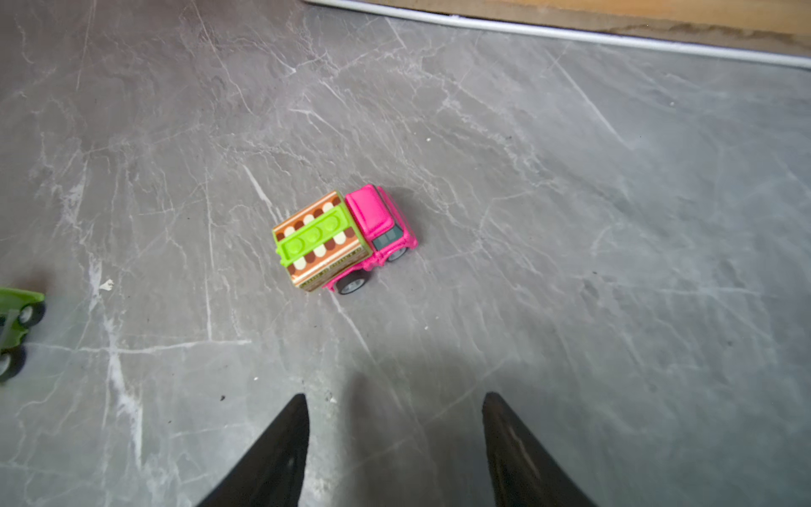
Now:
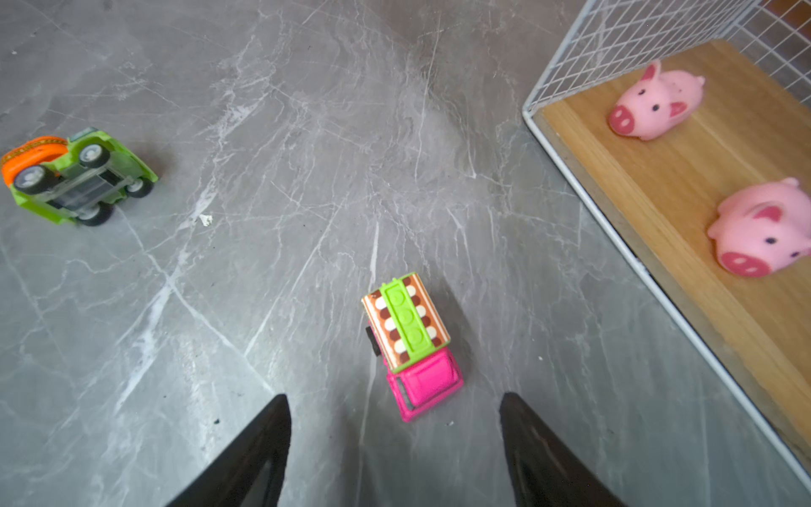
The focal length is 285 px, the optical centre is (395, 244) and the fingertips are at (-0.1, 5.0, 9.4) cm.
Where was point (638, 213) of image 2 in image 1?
out of view
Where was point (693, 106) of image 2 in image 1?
out of view
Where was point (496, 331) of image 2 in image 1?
[384, 152]
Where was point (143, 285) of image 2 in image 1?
[93, 371]
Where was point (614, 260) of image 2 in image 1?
[436, 32]
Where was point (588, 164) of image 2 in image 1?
out of view
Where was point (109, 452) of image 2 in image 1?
[155, 494]
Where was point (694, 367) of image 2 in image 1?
[537, 47]
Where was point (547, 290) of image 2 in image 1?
[402, 93]
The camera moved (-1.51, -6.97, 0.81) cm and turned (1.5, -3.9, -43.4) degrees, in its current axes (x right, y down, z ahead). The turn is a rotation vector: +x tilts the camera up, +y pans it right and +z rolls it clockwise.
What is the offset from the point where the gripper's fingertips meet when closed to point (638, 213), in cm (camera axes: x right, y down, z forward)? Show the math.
Match in image 1: out of view, so can't triangulate
Depth by eye ~ 15.6 cm
Right of the camera = (x - centre x) * depth / focal length = (638 - 395) * 15.6 / 285 = 13.3 cm
Down from the camera = (y - centre y) * depth / focal length = (213 - 244) * 15.6 / 285 = -1.7 cm
Offset = (right, down, depth) - fingertips = (13.3, -1.7, 15.6) - (-0.1, 5.0, 9.4) = (13.4, -6.7, 6.2) cm
Between the fingers? no
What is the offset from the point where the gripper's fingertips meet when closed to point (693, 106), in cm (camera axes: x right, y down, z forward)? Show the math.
Match in image 1: out of view, so can't triangulate
Depth by eye ~ 15.9 cm
Right of the camera ~ 16.7 cm
Down from the camera ~ -7.2 cm
Offset = (right, down, depth) - fingertips = (16.7, -7.2, 15.9) - (-0.1, 5.0, 9.4) = (16.8, -12.2, 6.5) cm
Between the fingers? no
